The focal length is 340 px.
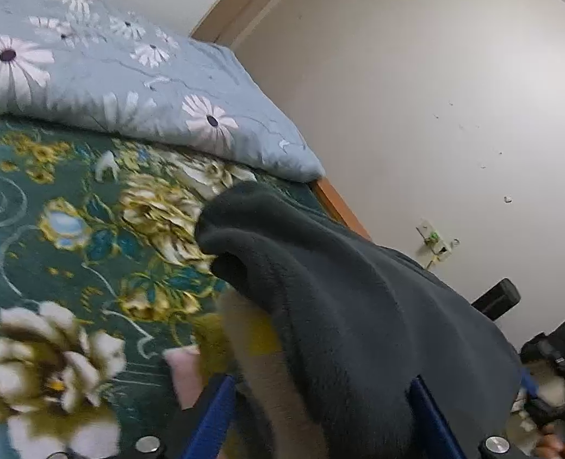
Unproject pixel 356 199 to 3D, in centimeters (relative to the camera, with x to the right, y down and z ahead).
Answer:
(49.3, -20.5, 220.5)

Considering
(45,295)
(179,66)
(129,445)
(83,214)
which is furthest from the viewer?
(179,66)

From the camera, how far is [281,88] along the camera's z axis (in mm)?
2720

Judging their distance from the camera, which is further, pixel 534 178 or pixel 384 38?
pixel 384 38

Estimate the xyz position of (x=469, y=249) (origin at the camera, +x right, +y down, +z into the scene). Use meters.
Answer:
(1.073, 0.086, 1.719)

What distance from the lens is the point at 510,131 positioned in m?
1.58

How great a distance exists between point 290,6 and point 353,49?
3.404ft

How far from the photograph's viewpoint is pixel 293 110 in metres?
2.61

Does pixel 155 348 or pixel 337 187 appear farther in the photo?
pixel 337 187

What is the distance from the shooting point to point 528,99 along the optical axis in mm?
1503

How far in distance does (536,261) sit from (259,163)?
1.62m

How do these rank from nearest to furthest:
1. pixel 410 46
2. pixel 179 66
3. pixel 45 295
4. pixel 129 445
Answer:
pixel 129 445 < pixel 45 295 < pixel 179 66 < pixel 410 46

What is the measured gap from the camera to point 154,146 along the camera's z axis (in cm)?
60.6

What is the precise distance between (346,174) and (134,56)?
1.81 metres

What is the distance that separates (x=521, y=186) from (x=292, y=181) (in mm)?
1446

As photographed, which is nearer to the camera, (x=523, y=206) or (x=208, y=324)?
(x=208, y=324)

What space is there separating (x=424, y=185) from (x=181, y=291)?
72.13 inches

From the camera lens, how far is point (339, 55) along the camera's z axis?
7.758 feet

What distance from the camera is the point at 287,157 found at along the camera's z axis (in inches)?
33.10

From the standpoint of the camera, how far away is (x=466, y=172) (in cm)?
175.1

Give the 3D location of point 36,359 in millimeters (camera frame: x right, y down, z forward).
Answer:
(-235, 105, 233)

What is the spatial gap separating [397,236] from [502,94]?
3.788ft

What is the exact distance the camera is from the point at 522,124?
5.028 feet
